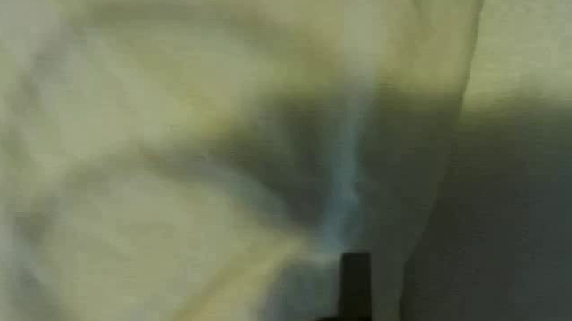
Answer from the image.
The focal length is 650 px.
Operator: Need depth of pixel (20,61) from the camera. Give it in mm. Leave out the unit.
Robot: 260
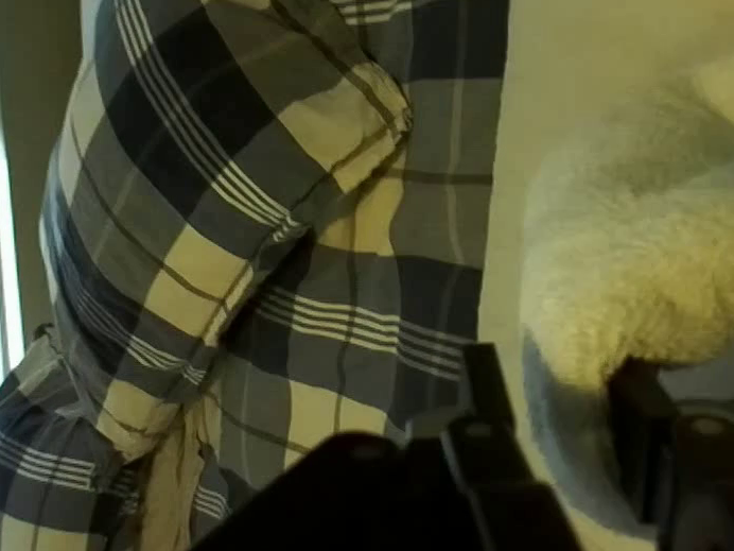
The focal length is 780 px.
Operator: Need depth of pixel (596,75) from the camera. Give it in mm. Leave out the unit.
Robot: 417
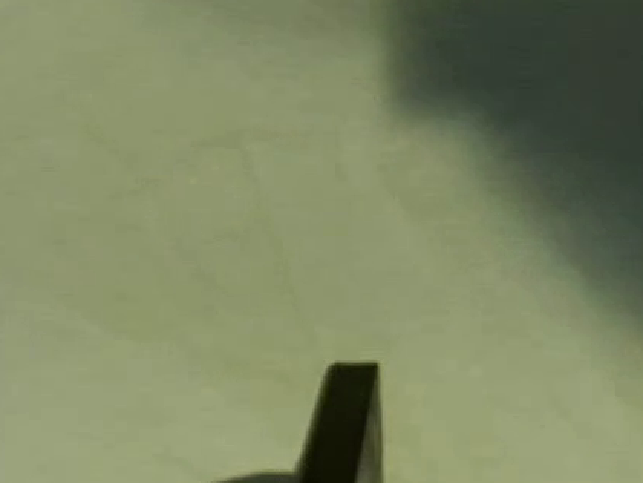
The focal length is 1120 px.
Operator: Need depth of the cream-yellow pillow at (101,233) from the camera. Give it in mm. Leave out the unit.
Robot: 308
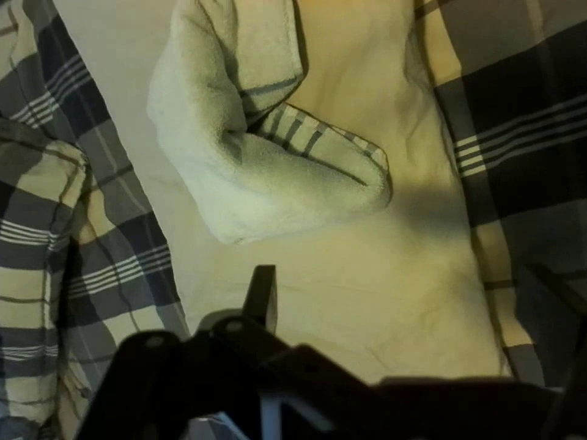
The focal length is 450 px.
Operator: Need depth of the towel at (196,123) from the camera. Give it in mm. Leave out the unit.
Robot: 378
